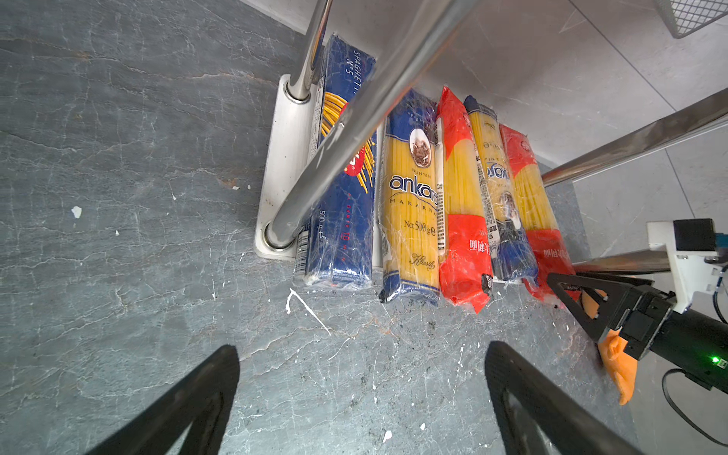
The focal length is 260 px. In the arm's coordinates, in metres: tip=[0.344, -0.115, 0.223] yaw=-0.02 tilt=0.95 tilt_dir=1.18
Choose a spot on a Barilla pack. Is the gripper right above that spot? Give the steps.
Barilla pack: pixel (334, 240)
Going straight down, the gripper lands at: (269, 342)
Offset right in the picture ~ 0.025 m
Offset up in the picture ~ 0.076 m
Picture right, in the arm's axes = (cos(yaw), sin(yaw)) = (cos(-0.02), sin(-0.02)) = (1.000, -0.020)
Picture up, in the arm's axes = (-sin(yaw), cos(yaw)) = (0.020, 1.000)
Move = offset right * picture right + offset up * picture up = 0.025 * (1.000, -0.020) + 0.076 * (0.020, 1.000) = (0.027, 0.075) m
Goal = tip + move = (0.344, -0.115) + (0.027, 0.075) = (0.371, -0.040) m
Length of the move = sqrt(0.027**2 + 0.075**2) = 0.080 m
Lined up (within 0.02 m)? 0.080 >= 0.02, so no
